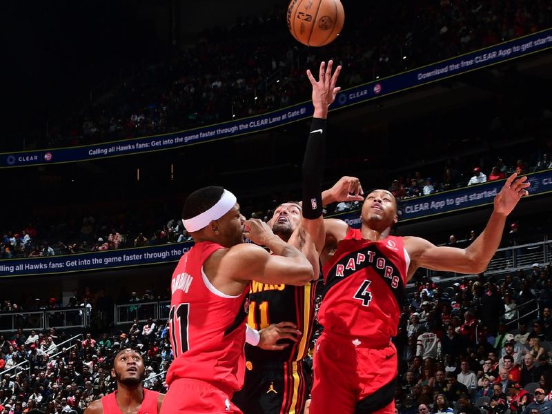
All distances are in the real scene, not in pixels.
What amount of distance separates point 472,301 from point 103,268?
1737 centimetres

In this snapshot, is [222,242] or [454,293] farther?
[454,293]

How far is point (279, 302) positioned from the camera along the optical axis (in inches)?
233

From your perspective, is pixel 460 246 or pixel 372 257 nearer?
pixel 372 257

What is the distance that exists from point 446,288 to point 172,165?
1915 centimetres

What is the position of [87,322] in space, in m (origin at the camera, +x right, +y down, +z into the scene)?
(-6.27, 3.84, 27.38)

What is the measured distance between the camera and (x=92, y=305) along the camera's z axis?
29422mm

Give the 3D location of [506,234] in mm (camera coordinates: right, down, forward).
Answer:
(6014, 712, 21516)

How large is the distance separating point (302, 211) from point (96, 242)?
27.7m

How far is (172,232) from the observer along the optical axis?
97.6ft

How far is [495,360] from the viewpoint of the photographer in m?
13.8

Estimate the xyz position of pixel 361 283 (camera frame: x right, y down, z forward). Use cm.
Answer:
(58, 52, 557)

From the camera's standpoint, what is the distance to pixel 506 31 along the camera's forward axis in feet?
74.9

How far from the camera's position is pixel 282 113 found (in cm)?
2800

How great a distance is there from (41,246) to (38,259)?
1.10 metres

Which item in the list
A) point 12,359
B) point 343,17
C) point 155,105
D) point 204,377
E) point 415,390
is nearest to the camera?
point 204,377

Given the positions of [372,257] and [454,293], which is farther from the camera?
[454,293]

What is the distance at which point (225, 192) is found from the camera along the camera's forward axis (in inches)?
174

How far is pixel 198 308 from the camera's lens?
4.33 meters

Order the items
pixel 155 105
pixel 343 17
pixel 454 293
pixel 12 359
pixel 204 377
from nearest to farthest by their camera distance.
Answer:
pixel 204 377 < pixel 343 17 < pixel 454 293 < pixel 12 359 < pixel 155 105

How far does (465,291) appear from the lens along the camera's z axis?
16875 mm

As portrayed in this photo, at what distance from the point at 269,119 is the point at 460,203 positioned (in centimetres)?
887

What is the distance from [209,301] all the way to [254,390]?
1573 millimetres
